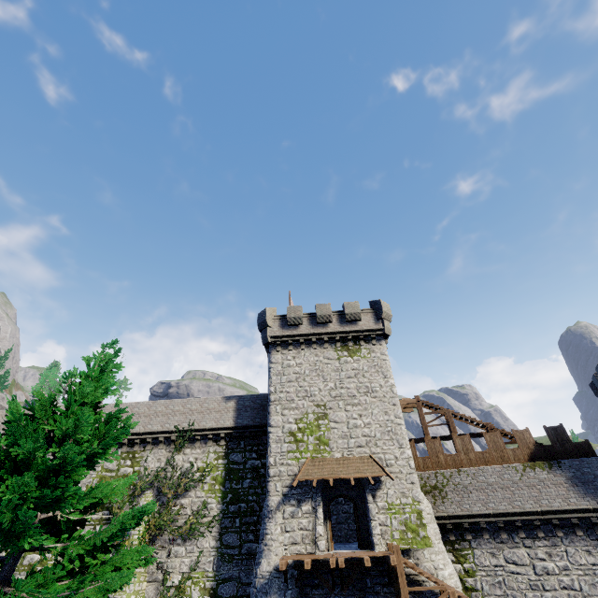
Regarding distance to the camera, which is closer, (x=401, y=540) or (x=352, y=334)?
(x=401, y=540)

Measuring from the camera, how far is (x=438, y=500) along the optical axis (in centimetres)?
2012

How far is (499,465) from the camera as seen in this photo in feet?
66.0

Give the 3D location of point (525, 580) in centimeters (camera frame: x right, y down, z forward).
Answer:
(1310, 1628, 1728)

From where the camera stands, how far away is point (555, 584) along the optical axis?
16.9 m

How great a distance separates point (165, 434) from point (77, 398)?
21.0 m

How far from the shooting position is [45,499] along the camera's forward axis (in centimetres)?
505

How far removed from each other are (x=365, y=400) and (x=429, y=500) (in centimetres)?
748

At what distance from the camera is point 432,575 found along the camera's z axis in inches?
649

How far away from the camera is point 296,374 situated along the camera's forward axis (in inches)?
943

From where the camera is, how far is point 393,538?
17.6 metres

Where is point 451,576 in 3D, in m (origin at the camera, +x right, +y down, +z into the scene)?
(8.51, 15.49, 16.66)

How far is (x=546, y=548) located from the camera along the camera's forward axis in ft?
58.1

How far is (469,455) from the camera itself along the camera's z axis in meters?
21.5

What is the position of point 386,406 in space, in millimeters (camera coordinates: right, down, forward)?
(6437, 7952, 22031)

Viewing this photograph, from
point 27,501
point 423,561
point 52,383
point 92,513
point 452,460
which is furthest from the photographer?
point 52,383

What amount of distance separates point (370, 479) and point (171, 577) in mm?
14342

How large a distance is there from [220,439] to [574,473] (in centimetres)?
2414

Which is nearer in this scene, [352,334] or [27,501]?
[27,501]

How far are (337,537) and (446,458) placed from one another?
36.0 ft

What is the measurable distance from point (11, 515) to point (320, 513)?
18.0 m

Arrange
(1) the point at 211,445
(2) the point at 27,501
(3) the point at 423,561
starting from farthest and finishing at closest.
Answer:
(1) the point at 211,445
(3) the point at 423,561
(2) the point at 27,501

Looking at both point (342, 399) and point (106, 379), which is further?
point (342, 399)
